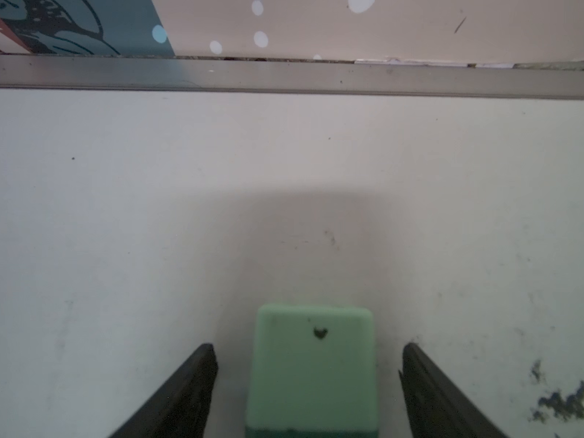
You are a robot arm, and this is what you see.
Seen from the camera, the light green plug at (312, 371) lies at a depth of 8 centimeters.
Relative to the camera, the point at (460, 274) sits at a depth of 11 centimeters.
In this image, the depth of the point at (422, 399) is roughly 8 centimeters.
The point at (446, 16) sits 14 centimeters from the camera.
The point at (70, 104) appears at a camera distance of 13 centimeters.
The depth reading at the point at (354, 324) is 8 centimeters.
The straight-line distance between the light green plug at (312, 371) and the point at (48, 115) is 17 centimeters.
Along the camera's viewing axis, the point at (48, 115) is 13 centimeters out.
